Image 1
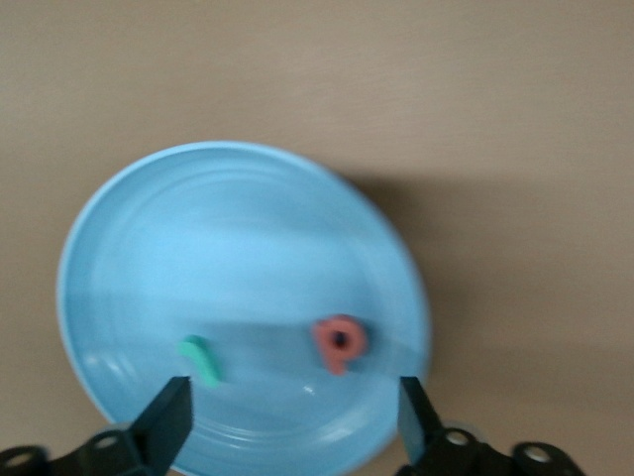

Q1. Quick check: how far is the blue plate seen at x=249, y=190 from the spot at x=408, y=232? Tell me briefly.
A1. Close to 8.4 centimeters.

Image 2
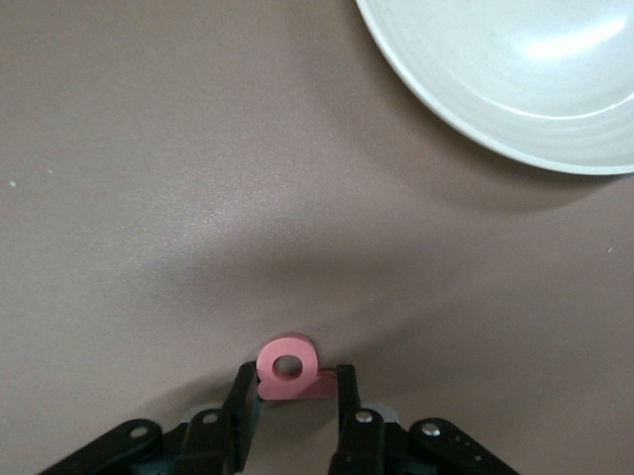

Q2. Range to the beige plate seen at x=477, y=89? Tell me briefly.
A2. 16.7 centimeters.

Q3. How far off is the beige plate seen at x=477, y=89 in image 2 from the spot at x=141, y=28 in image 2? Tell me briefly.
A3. Close to 14.5 centimeters.

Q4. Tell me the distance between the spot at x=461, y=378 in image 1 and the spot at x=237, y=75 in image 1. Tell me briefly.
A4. Somewhere around 19.9 centimeters.

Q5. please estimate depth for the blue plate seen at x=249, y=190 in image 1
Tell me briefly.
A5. Somewhere near 19.5 centimeters.

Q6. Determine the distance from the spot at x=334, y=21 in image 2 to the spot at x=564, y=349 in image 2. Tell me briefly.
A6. ~17.9 centimeters

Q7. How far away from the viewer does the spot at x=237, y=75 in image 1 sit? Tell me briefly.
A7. Looks like 18.8 centimeters.

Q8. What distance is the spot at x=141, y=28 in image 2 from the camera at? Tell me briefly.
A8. Roughly 15.8 centimeters from the viewpoint.

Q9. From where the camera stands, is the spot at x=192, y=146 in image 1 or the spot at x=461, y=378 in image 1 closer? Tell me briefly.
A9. Looks like the spot at x=192, y=146 in image 1.

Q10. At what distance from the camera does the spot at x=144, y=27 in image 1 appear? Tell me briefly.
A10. It's about 18.8 centimeters away.

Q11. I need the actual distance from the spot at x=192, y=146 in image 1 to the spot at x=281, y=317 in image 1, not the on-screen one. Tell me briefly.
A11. Roughly 10.1 centimeters.

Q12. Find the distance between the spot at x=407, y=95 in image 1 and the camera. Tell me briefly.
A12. 18.1 centimeters or so.

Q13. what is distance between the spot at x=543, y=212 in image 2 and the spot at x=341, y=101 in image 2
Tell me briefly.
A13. Close to 10.4 centimeters.

